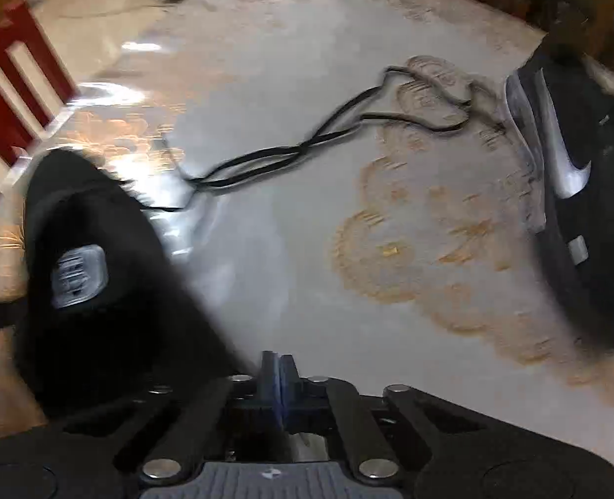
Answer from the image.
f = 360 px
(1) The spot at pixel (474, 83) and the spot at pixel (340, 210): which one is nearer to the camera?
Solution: The spot at pixel (340, 210) is the nearer one.
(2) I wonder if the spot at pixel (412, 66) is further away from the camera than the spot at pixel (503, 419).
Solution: Yes.
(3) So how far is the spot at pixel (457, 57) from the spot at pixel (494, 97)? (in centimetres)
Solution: Straight line: 7.1 cm.
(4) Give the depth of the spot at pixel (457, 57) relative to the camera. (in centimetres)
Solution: It's 37.0 cm away.
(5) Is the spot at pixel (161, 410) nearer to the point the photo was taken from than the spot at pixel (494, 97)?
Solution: Yes.
